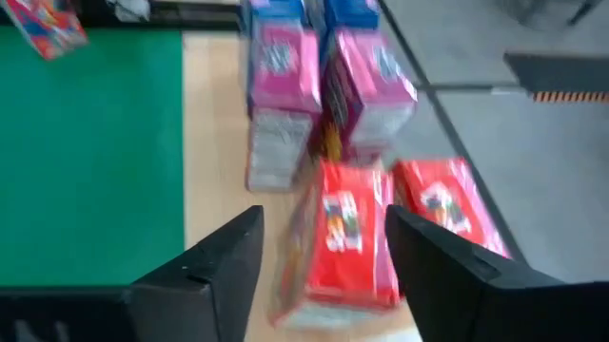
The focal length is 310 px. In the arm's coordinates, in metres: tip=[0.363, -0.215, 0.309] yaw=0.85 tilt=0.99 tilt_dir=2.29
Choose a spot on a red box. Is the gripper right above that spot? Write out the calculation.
Red box: pixel (343, 233)
Going straight down, the gripper lands at: (307, 261)
Gap right in the picture ≈ 0.016 m
Gap up in the picture ≈ 0.012 m
Picture right, in the arm's axes = (cos(yaw), sin(yaw)) = (cos(0.85), sin(0.85)) = (0.660, 0.751)
Picture up, in the arm's axes = (-sin(yaw), cos(yaw)) = (-0.751, 0.660)
Move = gap right × picture right + gap up × picture up = 0.016 × (0.660, 0.751) + 0.012 × (-0.751, 0.660) = (0.002, 0.020) m
Goal = tip + move = (0.363, -0.215) + (0.002, 0.020) = (0.365, -0.195) m
Length of the move = √(0.002² + 0.020²) = 0.02010 m
Lined up (within 0.02 m)? 0.02010 ≥ 0.02, so no
